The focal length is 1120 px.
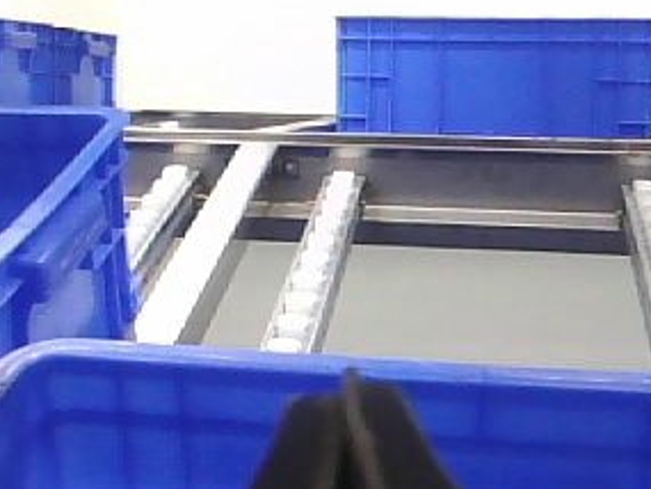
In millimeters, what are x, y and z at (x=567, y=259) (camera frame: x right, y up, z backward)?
(239, -14, -1114)

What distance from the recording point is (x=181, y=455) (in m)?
0.523

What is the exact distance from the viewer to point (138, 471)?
53.1 cm

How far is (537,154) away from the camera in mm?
1140

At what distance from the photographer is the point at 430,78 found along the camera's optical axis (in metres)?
1.512

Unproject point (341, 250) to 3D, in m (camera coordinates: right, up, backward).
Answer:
(0.015, -0.005, -1.023)

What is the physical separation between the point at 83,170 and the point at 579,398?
1.217 ft

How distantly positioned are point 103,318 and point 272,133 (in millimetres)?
457

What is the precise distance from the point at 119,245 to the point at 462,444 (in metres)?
0.381

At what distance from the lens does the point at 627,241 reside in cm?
111.1

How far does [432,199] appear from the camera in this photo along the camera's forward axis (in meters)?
1.163

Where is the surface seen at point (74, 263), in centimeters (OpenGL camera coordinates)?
(-15.6, -1.2, -70.1)

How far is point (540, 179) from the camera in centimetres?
114.3

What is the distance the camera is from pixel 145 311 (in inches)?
33.76

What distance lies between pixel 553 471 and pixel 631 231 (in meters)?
0.596

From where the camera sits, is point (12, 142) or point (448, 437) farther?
point (12, 142)

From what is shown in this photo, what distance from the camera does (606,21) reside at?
1466 mm

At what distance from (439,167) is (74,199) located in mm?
525
